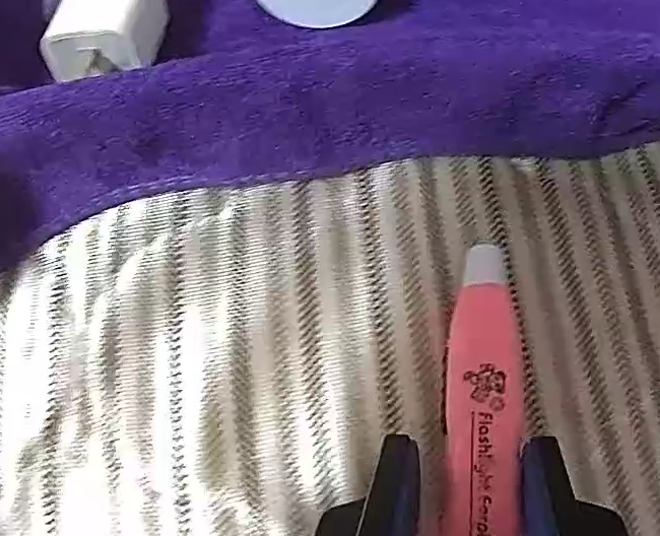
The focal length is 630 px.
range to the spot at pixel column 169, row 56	171 mm
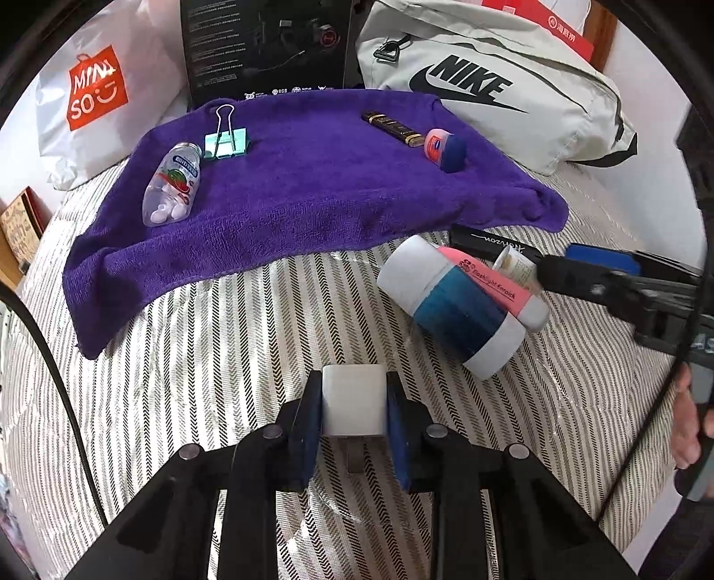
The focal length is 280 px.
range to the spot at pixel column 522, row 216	183 mm
